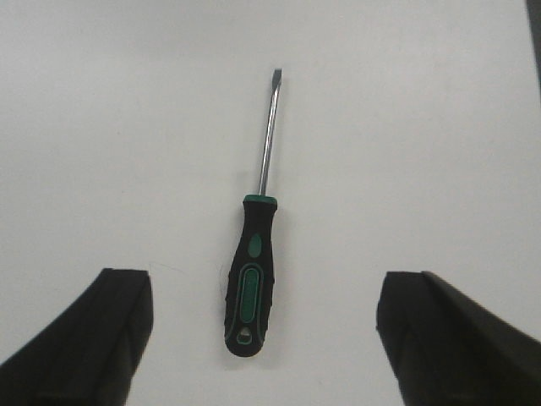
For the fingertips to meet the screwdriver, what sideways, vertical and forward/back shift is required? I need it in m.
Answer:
Left 0.013 metres / down 0.096 metres / forward 0.132 metres
